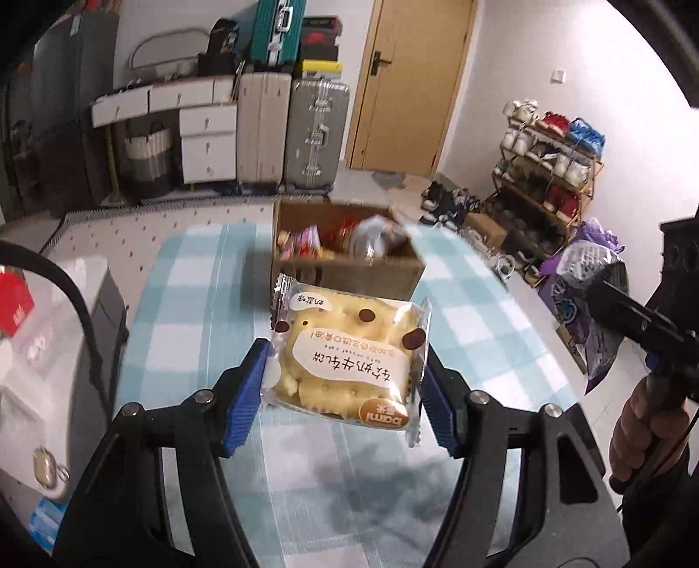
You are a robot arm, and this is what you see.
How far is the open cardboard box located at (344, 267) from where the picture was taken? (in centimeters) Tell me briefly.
39 centimeters, roughly.
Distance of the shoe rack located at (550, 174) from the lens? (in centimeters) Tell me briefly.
146 centimeters.
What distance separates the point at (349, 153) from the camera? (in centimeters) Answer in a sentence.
The point at (349, 153) sits about 259 centimeters away.
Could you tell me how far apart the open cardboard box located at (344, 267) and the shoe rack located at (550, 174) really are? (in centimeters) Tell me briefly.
About 203 centimeters apart.
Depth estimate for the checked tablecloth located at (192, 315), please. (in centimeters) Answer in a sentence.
The checked tablecloth located at (192, 315) sits about 39 centimeters away.
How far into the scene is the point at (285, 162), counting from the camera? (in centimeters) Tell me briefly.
Depth: 179 centimeters.
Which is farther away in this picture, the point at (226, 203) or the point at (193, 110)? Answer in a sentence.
The more distant is the point at (226, 203).
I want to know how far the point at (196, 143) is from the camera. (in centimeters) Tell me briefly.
152 centimeters.
